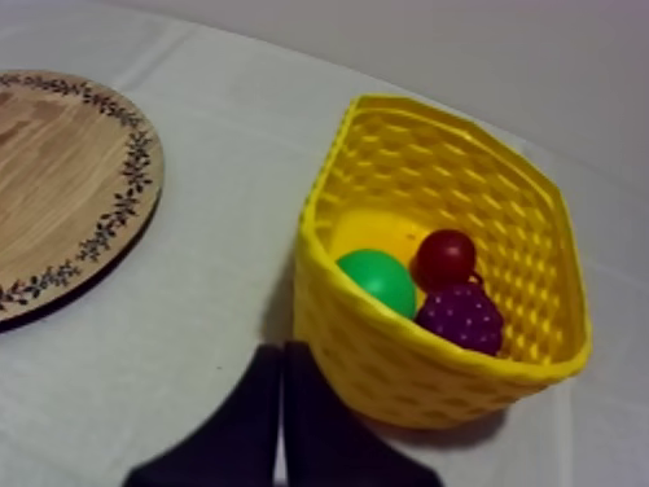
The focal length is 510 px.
Where along the depth axis is the yellow basket at x=409, y=377, counting from the camera?
A. 146 mm
B. 236 mm
Answer:
B. 236 mm
Does pixel x=394, y=343 or the small red fruit at x=444, y=255 sit farther from the camera?
A. the small red fruit at x=444, y=255
B. pixel x=394, y=343
Answer:
A. the small red fruit at x=444, y=255
Guess how far pixel x=283, y=22 is from the lens.
A. 590 mm
B. 403 mm
C. 864 mm
Answer:
A. 590 mm
